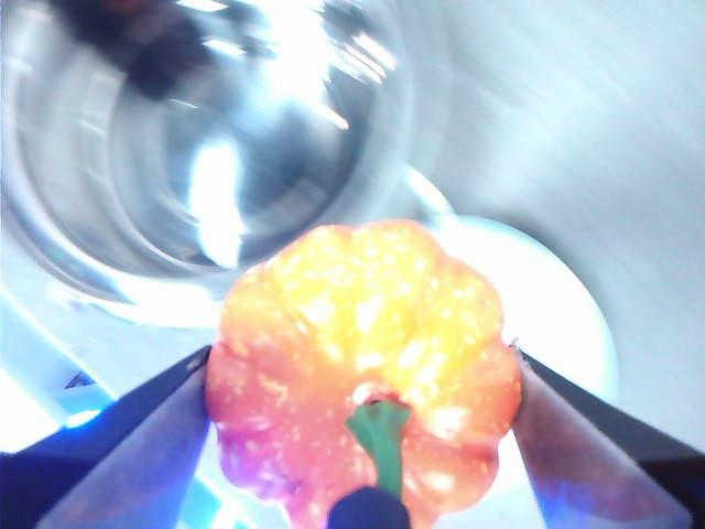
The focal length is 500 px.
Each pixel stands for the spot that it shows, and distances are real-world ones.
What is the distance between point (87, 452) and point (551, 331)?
1.102 feet

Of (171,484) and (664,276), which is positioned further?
(664,276)

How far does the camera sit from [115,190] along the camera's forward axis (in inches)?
13.20

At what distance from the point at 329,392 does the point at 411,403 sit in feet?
0.06

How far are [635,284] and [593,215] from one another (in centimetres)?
6.0

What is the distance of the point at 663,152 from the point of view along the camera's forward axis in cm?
36.8

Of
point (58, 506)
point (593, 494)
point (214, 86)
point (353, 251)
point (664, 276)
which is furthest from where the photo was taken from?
point (664, 276)

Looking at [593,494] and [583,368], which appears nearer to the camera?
[593,494]

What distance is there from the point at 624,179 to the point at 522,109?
0.09 metres

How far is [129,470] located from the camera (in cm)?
9.6

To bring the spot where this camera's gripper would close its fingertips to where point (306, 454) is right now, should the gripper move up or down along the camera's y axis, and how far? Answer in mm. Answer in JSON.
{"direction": "down", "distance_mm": 18}

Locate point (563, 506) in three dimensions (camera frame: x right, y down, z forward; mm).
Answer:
(44, 53, 108)

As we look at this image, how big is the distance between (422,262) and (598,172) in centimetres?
30.4

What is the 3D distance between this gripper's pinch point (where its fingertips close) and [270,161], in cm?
24.6

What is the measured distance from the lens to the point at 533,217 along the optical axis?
1.215 feet

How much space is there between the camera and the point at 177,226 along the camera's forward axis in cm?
34.7

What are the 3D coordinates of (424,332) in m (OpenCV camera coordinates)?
(0.015, 0.016, 0.115)

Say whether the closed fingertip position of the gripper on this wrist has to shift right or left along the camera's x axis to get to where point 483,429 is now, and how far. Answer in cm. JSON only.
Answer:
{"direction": "right", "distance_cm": 2.9}

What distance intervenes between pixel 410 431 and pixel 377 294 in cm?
3.3

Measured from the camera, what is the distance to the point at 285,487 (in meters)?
0.12

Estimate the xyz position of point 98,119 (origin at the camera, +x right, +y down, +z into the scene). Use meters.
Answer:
(-0.171, -0.093, 0.325)

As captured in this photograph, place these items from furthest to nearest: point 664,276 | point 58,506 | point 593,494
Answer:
point 664,276, point 593,494, point 58,506

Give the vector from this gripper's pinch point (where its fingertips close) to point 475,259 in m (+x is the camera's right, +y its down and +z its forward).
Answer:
(0.083, -0.028, 0.226)

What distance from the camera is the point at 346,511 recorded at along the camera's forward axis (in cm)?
7.4

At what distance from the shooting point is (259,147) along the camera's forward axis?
1.147ft

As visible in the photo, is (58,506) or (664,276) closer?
(58,506)

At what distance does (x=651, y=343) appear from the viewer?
367 millimetres
